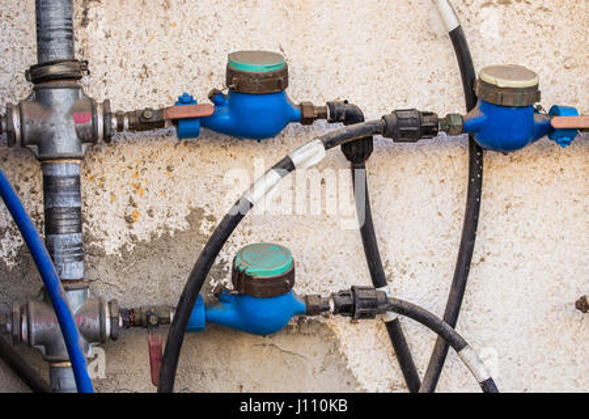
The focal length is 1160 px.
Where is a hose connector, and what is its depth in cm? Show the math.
Position in the image: (410, 126)
Edges: (385, 126), (439, 125)
Span in pixels = √((439 - 385)² + (126 - 125)²) = 54 px
Actual span ≈ 6.7 cm
Distance = focal length · actual span / span in pixels = 1160 · 6.7 / 54 = 143.9 cm
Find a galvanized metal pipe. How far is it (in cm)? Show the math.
Position in the image: (63, 218)
Edges: (59, 160), (70, 280)
Span in pixels = √((70 - 59)² + (280 - 160)²) = 121 px
Actual span ≈ 14.8 cm
Distance = focal length · actual span / span in pixels = 1160 · 14.8 / 121 = 141.9 cm
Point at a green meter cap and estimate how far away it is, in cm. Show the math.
Position in the image: (263, 270)
Edges: (232, 273), (293, 270)
Span in pixels = √((293 - 232)² + (273 - 270)²) = 61 px
Actual span ≈ 7.5 cm
Distance = focal length · actual span / span in pixels = 1160 · 7.5 / 61 = 142.6 cm
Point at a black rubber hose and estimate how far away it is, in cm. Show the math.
Position in the image: (467, 218)
Edges: (433, 390), (460, 26)
Span in pixels = √((460 - 433)² + (390 - 26)²) = 365 px
Actual span ≈ 47.9 cm
Distance = focal length · actual span / span in pixels = 1160 · 47.9 / 365 = 152.2 cm
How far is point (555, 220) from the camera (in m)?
1.559
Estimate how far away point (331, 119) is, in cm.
145.8
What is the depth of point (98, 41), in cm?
144.7
